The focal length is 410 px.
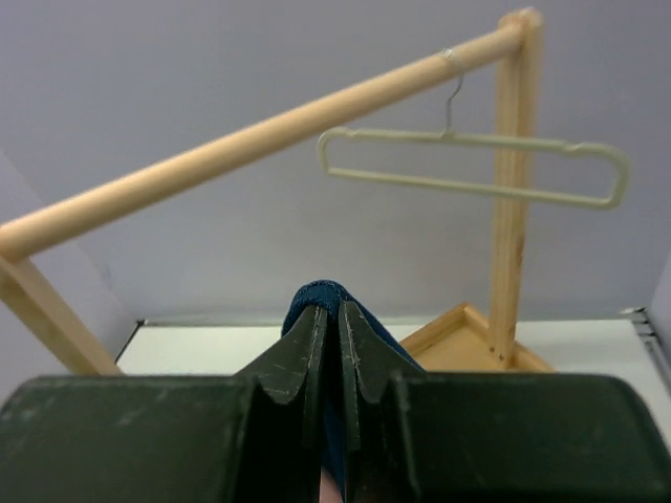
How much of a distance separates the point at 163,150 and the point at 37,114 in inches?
9.39

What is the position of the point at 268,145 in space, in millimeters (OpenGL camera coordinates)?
(-54, 87, -344)

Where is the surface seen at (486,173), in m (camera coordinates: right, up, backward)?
(0.251, 0.125, -0.673)

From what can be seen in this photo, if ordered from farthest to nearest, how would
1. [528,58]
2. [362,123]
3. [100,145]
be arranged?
[100,145] → [362,123] → [528,58]

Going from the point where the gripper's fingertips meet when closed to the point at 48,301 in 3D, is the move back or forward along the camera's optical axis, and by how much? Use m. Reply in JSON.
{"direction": "forward", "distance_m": 0.170}

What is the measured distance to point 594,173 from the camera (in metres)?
0.643

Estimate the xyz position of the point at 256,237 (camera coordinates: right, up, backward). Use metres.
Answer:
(-0.159, 0.026, -0.853)

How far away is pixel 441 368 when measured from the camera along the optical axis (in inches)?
30.64

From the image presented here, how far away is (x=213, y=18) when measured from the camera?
1.917ft

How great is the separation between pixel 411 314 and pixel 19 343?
2.633 ft

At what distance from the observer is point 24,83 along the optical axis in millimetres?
706

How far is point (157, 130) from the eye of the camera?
0.724m

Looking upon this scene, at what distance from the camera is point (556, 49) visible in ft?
1.781

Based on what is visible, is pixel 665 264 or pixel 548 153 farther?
pixel 665 264

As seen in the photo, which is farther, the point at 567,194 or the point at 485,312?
the point at 485,312

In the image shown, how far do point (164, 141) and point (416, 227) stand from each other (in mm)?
485

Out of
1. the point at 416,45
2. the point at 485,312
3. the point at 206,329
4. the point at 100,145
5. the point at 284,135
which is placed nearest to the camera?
the point at 284,135

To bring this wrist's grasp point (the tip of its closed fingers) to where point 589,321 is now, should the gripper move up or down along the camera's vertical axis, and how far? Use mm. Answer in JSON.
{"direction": "down", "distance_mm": 120}

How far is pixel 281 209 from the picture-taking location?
31.29 inches

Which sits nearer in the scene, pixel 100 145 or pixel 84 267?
pixel 100 145

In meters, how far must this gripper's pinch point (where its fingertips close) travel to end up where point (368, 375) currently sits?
0.070

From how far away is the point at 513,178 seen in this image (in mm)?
516

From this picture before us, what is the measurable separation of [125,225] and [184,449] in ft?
3.184

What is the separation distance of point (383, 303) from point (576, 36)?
588 mm

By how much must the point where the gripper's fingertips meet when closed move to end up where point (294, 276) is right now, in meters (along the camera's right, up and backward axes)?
(-0.083, -0.038, -0.759)

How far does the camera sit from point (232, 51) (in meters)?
0.612

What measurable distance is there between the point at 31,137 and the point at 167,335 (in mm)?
521
